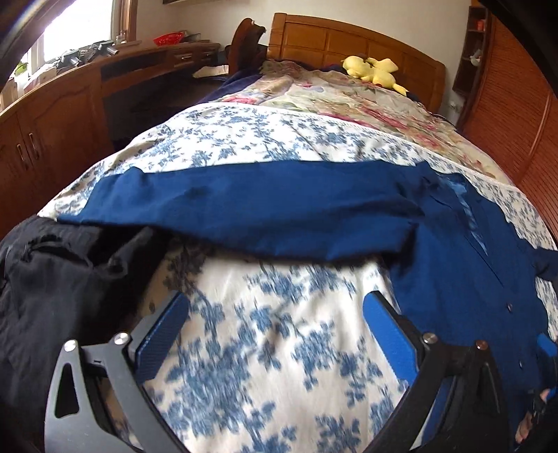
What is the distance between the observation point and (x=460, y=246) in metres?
0.240

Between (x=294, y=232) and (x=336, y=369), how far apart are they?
0.431ft

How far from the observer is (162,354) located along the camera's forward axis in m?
0.074

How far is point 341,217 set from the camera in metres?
0.220

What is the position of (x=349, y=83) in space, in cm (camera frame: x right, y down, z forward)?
(45.3, -92.3, 104.4)

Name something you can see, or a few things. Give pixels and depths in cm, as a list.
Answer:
- blue-flowered bedspread (265, 348): 14.6 cm

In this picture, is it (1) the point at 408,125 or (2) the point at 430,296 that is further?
(1) the point at 408,125

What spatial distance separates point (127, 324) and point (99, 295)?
3.5cm

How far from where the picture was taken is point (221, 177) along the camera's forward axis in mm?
270

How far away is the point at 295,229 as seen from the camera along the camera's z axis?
0.211 metres

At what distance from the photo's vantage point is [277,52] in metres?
1.204

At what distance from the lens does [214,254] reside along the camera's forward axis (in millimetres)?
199

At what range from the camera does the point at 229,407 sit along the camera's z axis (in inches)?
4.22

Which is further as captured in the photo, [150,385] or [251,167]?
[251,167]

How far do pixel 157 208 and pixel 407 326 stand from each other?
0.739 feet

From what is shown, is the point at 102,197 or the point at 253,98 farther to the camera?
the point at 253,98

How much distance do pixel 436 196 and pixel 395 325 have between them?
37.5 centimetres

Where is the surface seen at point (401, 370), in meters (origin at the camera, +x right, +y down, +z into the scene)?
(0.051, 0.057, 0.062)
